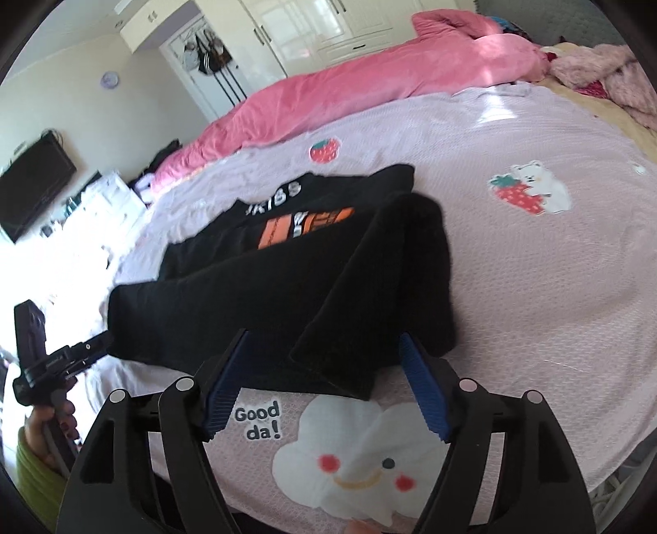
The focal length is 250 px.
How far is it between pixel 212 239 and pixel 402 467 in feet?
1.164

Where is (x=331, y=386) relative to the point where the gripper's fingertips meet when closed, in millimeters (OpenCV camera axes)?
(2, 38, 21)

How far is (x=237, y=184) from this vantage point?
0.482m

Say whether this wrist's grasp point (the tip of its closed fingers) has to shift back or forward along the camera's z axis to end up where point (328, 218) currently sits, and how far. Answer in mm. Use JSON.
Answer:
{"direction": "forward", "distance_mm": 110}

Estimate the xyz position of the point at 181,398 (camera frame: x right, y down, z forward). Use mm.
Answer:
(-45, 40, 62)

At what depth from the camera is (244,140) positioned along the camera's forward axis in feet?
2.056

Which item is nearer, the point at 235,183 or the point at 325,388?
the point at 325,388

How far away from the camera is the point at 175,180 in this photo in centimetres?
86.5

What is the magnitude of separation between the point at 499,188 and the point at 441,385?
0.225 metres

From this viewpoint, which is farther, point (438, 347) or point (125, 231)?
point (125, 231)

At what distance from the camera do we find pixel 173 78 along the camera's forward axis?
7.075 feet

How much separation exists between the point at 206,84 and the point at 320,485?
3846 mm

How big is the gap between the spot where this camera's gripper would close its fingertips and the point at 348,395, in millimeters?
48

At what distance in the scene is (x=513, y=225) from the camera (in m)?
0.172

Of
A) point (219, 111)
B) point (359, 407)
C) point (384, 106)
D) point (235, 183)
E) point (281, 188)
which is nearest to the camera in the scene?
point (359, 407)

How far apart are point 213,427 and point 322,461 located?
0.109 metres

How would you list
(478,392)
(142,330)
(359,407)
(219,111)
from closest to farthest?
1. (478,392)
2. (359,407)
3. (142,330)
4. (219,111)

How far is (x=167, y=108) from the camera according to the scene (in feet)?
7.021

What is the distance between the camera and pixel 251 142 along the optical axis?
590mm

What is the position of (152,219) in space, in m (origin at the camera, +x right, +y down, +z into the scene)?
(-0.569, -0.166, 0.672)

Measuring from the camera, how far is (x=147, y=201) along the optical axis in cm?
151.9

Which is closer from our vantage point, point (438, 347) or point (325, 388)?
point (438, 347)

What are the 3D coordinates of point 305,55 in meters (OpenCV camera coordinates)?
(-0.203, -2.137, 1.830)

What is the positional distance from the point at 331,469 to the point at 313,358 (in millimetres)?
85

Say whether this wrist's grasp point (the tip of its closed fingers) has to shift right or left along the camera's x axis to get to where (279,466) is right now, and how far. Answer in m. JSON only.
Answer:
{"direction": "left", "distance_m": 0.035}

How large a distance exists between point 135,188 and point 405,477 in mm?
2195

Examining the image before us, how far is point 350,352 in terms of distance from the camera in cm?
12.5
